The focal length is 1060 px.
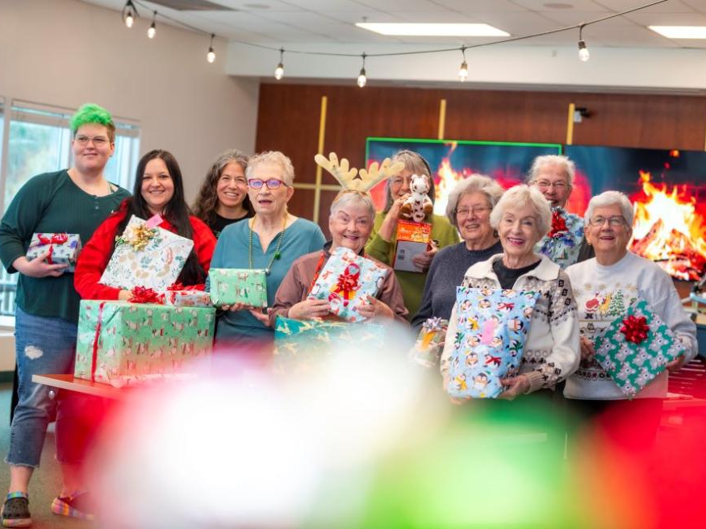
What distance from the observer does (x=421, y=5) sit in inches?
326

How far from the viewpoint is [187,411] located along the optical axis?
3.96m

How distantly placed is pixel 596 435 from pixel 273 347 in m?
1.23

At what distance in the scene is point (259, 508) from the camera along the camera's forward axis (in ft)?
13.0

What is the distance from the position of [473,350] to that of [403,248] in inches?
36.8

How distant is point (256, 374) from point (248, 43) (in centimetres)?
744

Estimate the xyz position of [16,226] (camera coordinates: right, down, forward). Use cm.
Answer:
(-138, -16, 435)

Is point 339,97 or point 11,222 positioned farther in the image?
point 339,97

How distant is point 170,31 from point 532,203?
7.28m

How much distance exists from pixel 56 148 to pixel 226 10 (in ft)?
6.22

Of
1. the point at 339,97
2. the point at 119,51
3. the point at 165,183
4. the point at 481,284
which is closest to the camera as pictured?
the point at 481,284

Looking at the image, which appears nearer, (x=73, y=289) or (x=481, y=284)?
(x=481, y=284)

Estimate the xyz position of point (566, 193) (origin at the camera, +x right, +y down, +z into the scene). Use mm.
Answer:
(881, -295, 4364)

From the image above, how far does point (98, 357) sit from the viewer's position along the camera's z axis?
379cm

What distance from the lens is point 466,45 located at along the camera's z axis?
389 inches

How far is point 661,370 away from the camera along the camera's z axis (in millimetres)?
3808

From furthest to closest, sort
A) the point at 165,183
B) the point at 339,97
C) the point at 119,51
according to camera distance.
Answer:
the point at 339,97
the point at 119,51
the point at 165,183

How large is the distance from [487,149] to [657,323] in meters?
6.90

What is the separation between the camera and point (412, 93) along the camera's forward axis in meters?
11.0

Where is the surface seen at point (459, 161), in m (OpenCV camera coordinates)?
(1.07, -1.04, 10.65)

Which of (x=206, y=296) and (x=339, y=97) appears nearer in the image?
(x=206, y=296)

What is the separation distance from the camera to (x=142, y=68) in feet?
32.4

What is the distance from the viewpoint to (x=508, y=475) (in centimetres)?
358
